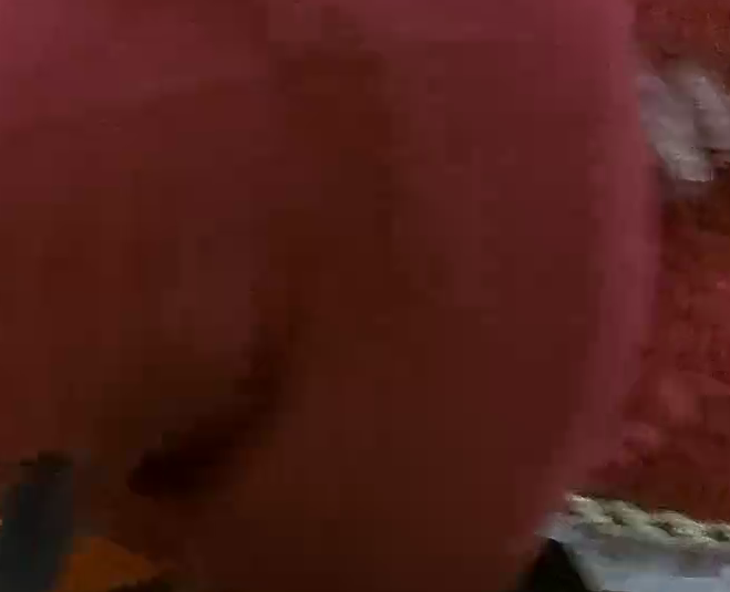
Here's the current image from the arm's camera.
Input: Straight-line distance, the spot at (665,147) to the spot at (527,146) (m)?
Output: 0.027m
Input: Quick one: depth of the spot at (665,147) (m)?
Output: 0.090m
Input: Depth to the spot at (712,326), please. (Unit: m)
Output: 0.091m
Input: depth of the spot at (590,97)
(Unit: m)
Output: 0.076m
